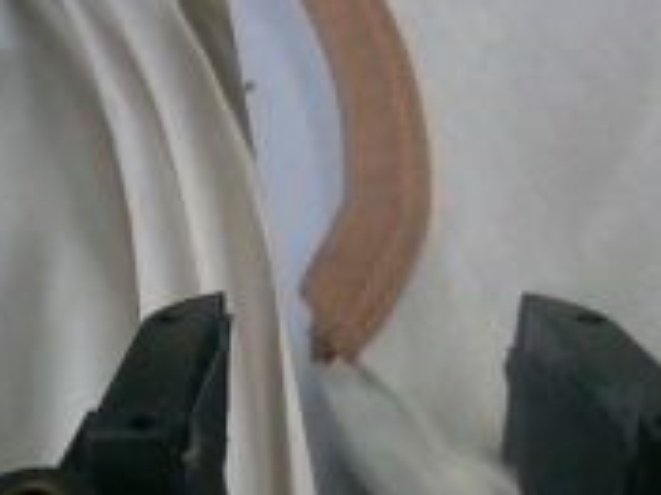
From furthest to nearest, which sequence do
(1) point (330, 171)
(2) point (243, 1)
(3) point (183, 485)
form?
(2) point (243, 1) > (1) point (330, 171) > (3) point (183, 485)

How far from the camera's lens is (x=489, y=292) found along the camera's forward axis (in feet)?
0.39

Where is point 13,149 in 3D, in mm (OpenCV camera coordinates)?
(-71, -22, 182)

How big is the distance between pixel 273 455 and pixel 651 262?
0.08m

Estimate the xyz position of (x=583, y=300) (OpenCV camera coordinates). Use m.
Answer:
(0.035, 0.008, 0.116)

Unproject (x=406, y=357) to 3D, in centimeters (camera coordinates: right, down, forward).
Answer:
(1.1, 1.6, 11.9)

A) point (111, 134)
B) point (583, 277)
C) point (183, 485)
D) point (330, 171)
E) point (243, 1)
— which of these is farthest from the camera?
point (111, 134)

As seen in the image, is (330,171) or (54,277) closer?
(330,171)

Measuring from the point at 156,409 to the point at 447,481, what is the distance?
5.1 centimetres

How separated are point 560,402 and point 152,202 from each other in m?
0.13

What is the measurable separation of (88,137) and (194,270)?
1.77 inches

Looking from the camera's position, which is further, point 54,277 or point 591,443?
point 54,277

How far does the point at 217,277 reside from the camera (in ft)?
0.59

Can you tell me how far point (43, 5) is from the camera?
222 mm

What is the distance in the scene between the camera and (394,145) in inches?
5.18

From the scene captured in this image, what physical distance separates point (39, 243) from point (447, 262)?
0.10 metres

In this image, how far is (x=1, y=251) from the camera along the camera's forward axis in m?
0.17

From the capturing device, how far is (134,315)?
17.6cm

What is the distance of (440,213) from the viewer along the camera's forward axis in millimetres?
126

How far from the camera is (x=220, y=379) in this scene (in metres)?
0.09

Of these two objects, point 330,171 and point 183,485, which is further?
point 330,171

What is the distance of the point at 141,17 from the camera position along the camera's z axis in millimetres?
223
